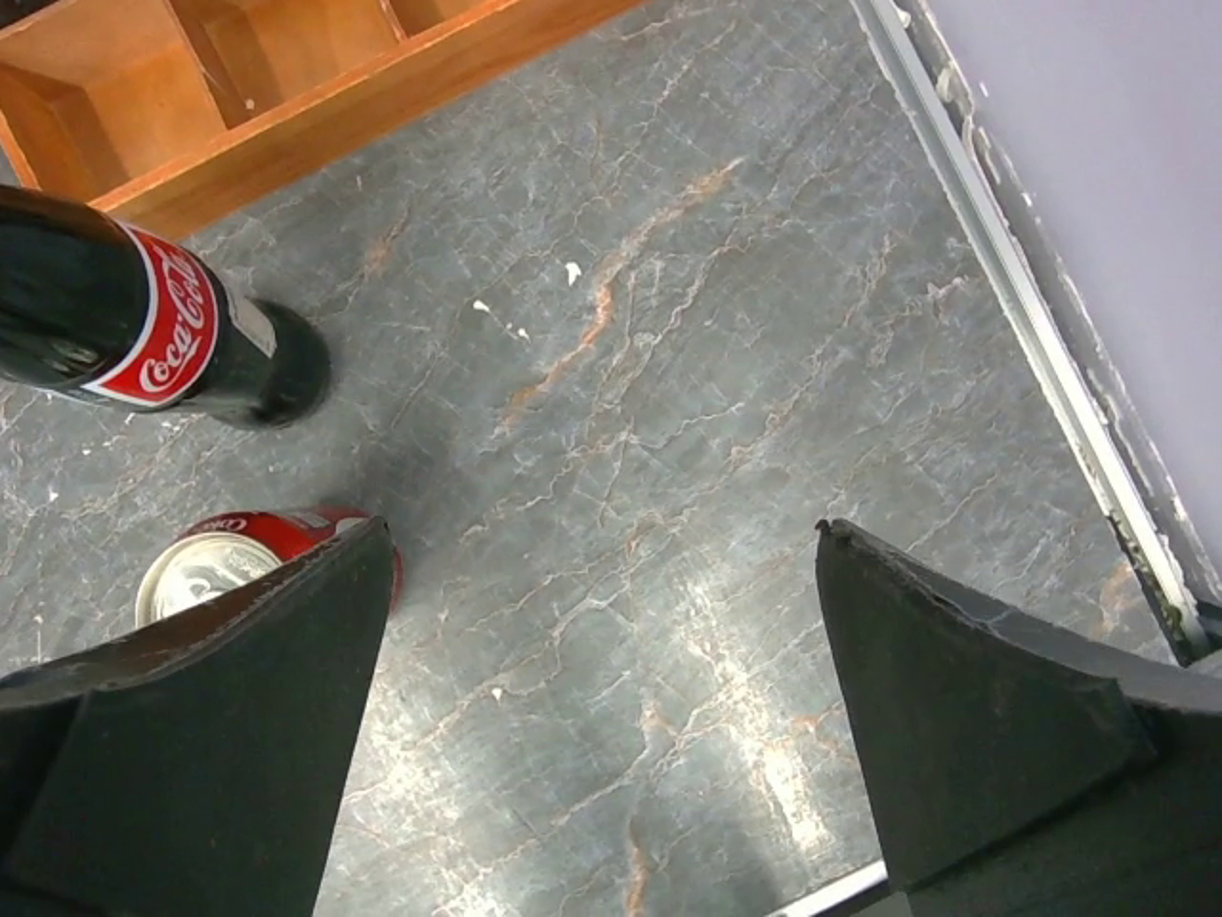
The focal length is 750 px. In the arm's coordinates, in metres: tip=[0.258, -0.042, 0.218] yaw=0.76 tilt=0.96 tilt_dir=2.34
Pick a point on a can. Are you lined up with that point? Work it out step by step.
Can: at (231, 549)
Going straight down, the gripper lands at: (606, 525)
Offset right in the picture ≈ -0.122 m
Offset up in the picture ≈ -0.005 m
Picture right, in the arm's axes = (cos(yaw), sin(yaw)) = (cos(0.76), sin(0.76)) = (0.725, 0.689)
Picture up, in the arm's axes = (-sin(yaw), cos(yaw)) = (-0.689, 0.725)
Move = offset right × picture right + offset up × picture up = -0.122 × (0.725, 0.689) + (-0.005) × (-0.689, 0.725) = (-0.085, -0.088) m
New position = tip + move = (0.258, -0.042) + (-0.085, -0.088) = (0.173, -0.130) m
Distance to move = √((-0.085)² + (-0.088)²) = 0.122 m
Lined up (within 0.02 m)? 0.122 ≥ 0.02, so no
